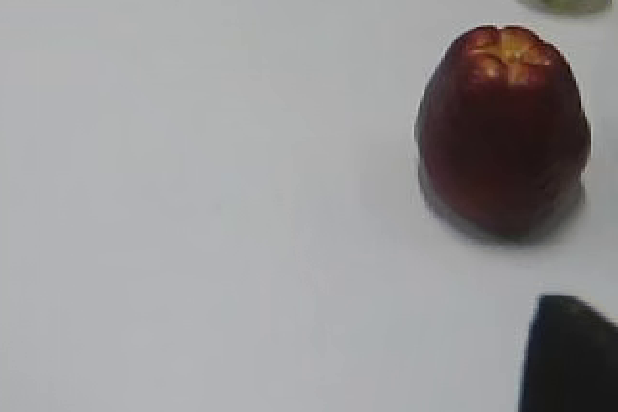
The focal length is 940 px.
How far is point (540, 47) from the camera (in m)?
0.387
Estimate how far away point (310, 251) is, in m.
0.421
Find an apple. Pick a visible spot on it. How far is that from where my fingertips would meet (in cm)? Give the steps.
Where the fingertips would meet: pixel (239, 360), depth ≈ 12.0 cm
Apple: pixel (503, 128), depth ≈ 37.8 cm
Ahead = object depth − fingertip depth = 37.8 − 12.0 = 25.8 cm
Right of the fingertips ≈ 11.0 cm
Down from the fingertips ≈ -2.5 cm
Straight-line distance = √(ahead² + right² + down²) = √(25.8² + 11.0² + (-2.5)²) = 28.2 cm
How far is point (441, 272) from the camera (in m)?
0.408
